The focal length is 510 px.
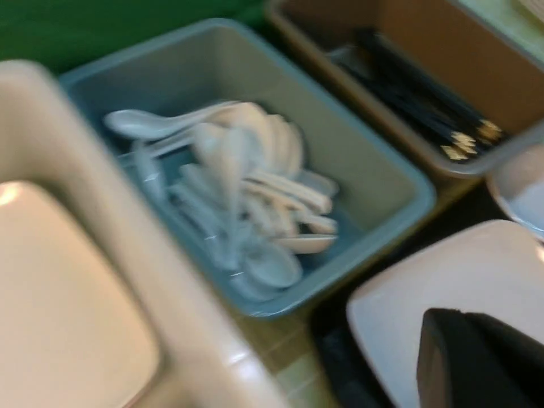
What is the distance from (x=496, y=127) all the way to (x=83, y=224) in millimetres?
492

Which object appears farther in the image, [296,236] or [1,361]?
[296,236]

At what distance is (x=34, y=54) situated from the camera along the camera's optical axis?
0.44 m

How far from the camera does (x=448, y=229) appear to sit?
1.769ft

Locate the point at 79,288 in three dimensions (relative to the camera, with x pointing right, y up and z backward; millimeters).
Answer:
(-159, -70, -423)

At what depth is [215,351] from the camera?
304mm

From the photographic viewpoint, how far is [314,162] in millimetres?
550

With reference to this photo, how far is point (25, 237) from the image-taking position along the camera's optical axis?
43.6 cm

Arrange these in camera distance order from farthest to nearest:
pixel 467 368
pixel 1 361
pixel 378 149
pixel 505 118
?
pixel 505 118 → pixel 378 149 → pixel 1 361 → pixel 467 368

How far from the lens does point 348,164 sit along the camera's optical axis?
1.683ft

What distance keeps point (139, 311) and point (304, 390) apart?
15.5 centimetres

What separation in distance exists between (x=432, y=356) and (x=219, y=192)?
40.9 centimetres

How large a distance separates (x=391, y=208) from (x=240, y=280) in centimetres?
16.1

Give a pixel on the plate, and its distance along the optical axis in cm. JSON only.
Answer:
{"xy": [471, 272], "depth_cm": 51.0}

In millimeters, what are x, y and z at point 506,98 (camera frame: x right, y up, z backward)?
(281, 126, -618)

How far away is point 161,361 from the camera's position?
0.41m

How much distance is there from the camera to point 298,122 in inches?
21.20

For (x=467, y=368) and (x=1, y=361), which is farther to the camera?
(x=1, y=361)
